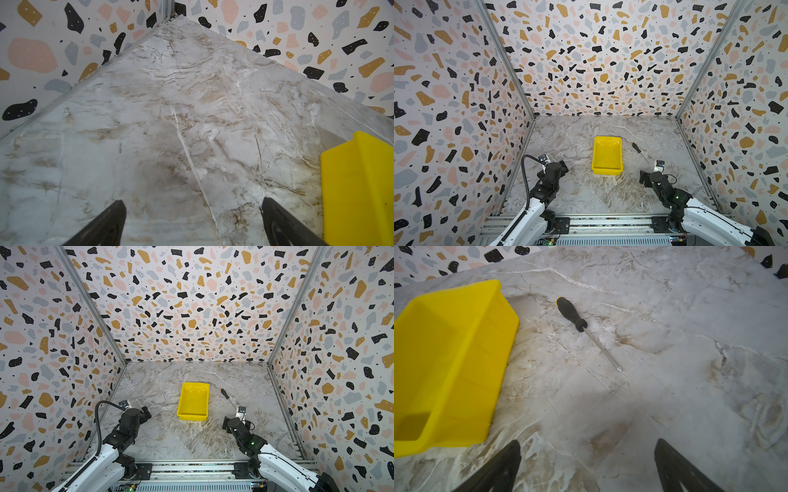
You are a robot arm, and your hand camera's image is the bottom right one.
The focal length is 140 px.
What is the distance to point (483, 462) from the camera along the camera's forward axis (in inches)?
6.96

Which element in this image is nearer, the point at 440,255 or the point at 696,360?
the point at 696,360

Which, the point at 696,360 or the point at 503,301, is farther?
the point at 503,301

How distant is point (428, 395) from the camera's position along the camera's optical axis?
238 mm

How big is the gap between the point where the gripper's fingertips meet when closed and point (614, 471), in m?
0.09

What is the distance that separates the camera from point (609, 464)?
0.15m

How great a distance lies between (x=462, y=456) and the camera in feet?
0.61

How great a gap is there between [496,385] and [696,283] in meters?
0.39

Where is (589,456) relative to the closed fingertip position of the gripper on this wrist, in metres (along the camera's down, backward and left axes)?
(0.047, -0.066, -0.002)

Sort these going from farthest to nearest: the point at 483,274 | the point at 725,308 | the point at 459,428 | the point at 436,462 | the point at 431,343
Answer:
1. the point at 483,274
2. the point at 431,343
3. the point at 725,308
4. the point at 436,462
5. the point at 459,428

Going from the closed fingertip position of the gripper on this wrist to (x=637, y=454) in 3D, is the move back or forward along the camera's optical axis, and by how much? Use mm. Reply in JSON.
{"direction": "forward", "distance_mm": 59}

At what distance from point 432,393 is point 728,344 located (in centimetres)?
47.4

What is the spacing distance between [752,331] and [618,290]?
21.8cm

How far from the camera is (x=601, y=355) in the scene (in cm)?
21.9

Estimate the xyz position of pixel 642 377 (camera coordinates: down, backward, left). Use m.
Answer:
(0.013, -0.193, -0.076)

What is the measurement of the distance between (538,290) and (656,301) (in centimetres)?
26.4

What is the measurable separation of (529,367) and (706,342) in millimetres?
274

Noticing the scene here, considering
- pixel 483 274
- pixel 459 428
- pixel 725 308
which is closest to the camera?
pixel 459 428

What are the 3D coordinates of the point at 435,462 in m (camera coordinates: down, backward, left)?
(0.122, -0.186, 0.206)

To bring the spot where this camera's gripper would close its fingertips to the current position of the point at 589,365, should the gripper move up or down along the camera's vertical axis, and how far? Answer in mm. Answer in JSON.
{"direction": "up", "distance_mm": 52}

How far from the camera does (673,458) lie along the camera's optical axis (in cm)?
7.4

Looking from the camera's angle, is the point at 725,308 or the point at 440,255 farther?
the point at 440,255

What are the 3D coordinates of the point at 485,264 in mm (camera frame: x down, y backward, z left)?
(-336, -479, 355)

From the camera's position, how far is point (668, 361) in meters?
0.20

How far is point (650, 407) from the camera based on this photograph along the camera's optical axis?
17.4 centimetres

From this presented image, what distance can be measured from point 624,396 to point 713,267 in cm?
30.3

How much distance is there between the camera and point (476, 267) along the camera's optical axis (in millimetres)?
483
